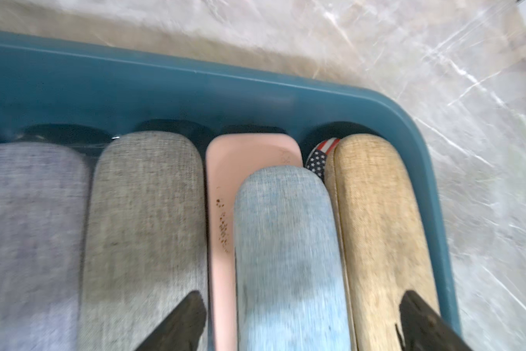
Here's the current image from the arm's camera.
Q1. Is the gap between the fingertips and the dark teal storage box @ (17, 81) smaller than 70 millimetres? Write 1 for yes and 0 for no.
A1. 0

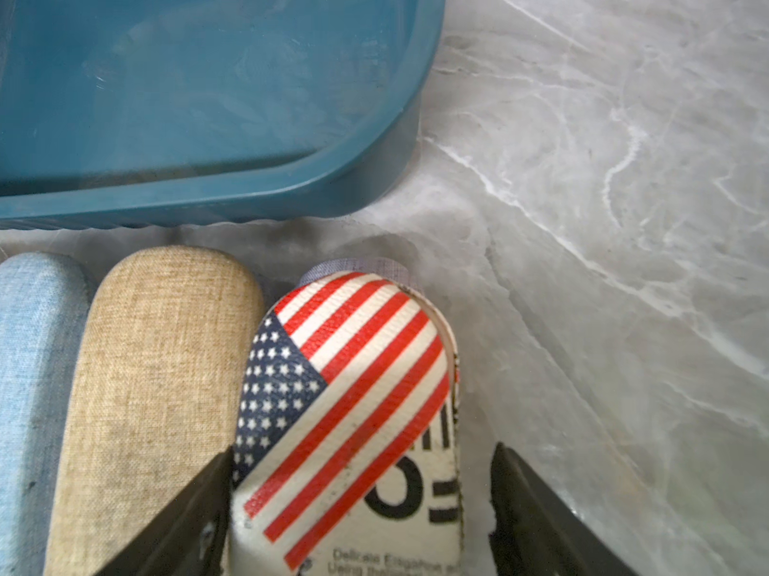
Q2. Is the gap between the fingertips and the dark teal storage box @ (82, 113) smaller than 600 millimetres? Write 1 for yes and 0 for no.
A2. 1

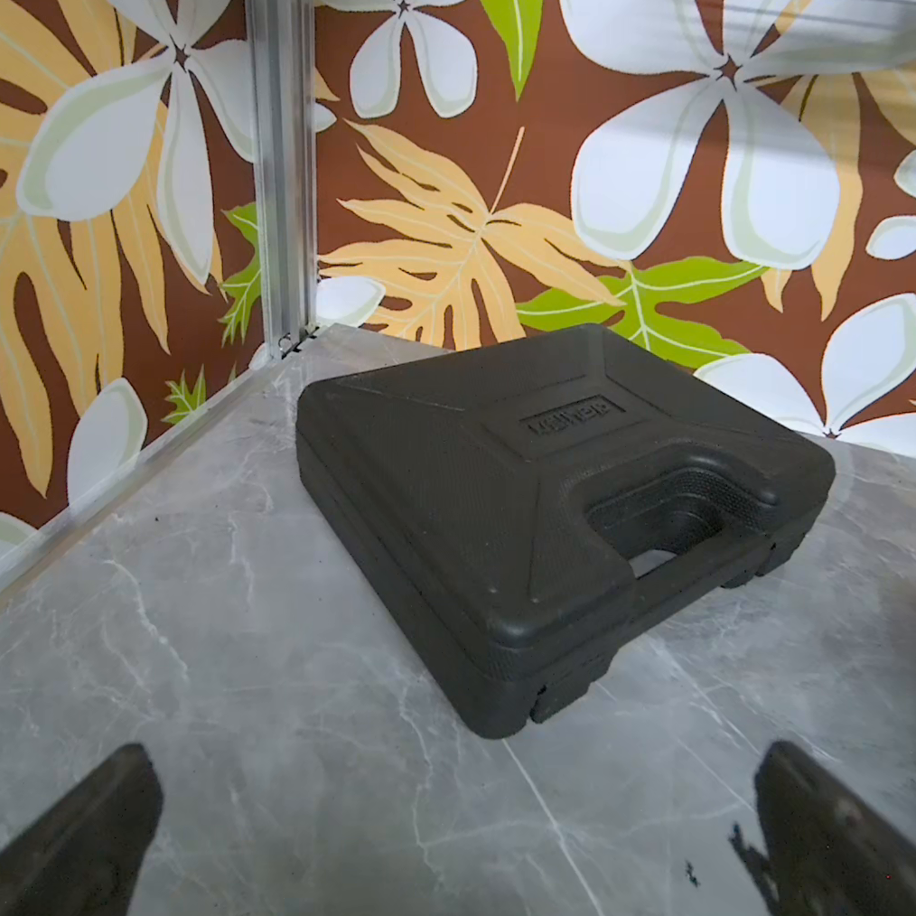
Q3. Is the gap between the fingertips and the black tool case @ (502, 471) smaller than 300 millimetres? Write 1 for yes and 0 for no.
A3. 1

